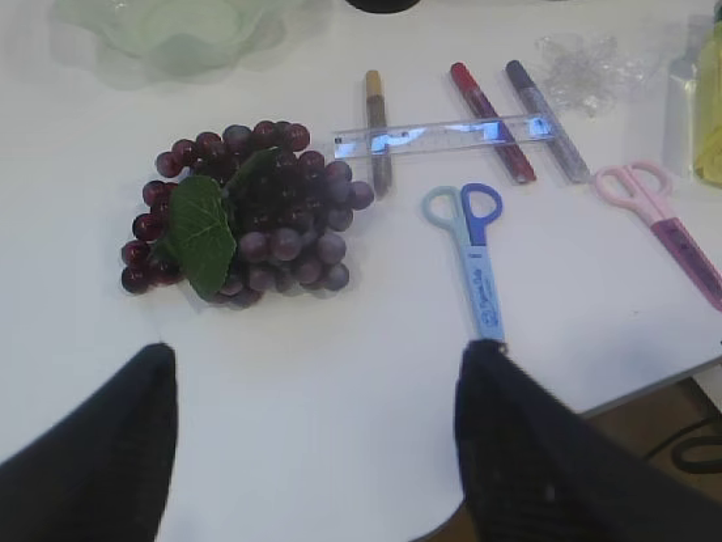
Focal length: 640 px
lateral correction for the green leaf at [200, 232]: 65 mm to the left.
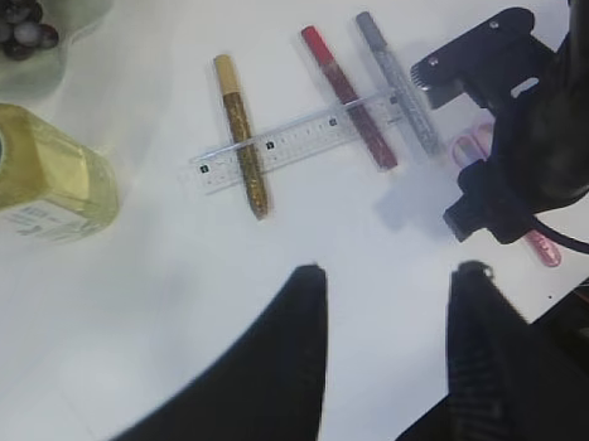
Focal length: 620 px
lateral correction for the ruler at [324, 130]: 45 mm to the left.
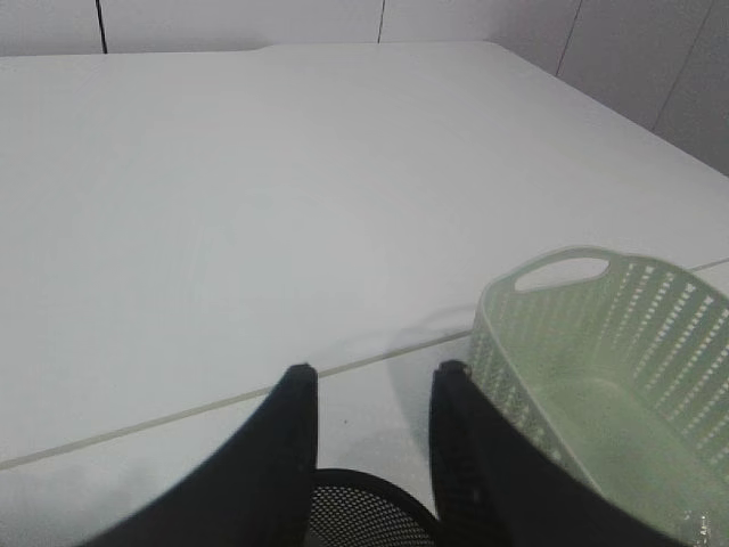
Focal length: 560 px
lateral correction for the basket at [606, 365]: 155 mm to the right.
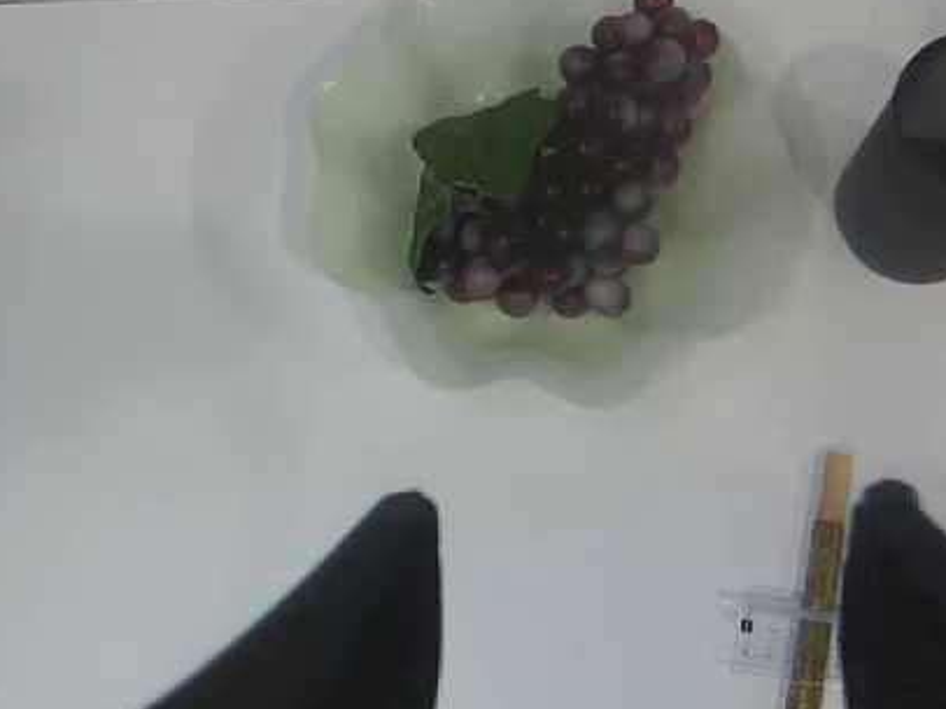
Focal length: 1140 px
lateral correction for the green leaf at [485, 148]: 67 mm to the left.
